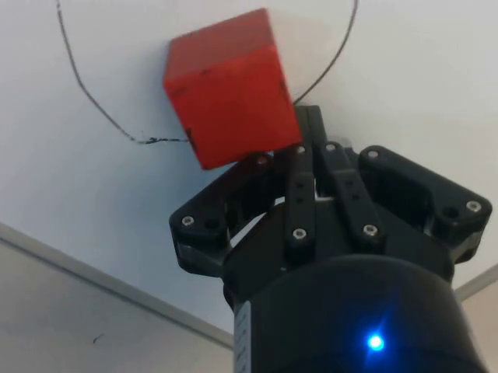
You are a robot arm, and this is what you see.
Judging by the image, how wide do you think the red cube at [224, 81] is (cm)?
4.6
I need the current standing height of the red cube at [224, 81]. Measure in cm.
7.2
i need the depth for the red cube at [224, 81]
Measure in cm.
18.7
